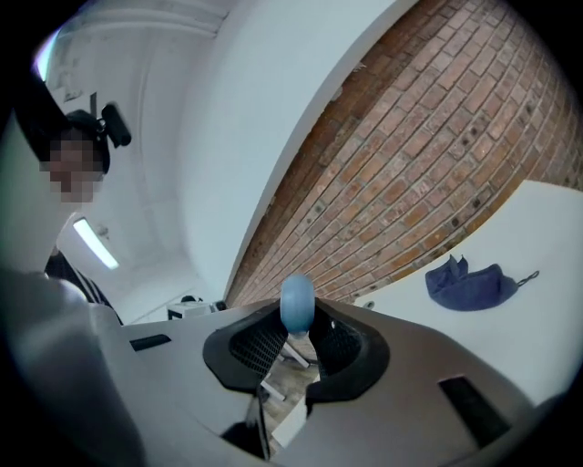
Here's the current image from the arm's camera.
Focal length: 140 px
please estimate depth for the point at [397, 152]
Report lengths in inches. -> Approx. 14.6 inches.
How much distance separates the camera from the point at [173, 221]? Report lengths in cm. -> Approx. 205.3 centimeters.
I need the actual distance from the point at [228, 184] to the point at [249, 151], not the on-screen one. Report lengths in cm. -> Approx. 28.5 centimeters.
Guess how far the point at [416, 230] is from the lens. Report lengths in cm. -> Approx. 41.1 centimeters.
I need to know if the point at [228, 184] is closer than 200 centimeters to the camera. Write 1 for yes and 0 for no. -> 1
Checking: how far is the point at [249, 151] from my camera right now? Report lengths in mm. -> Approx. 585 millimeters.
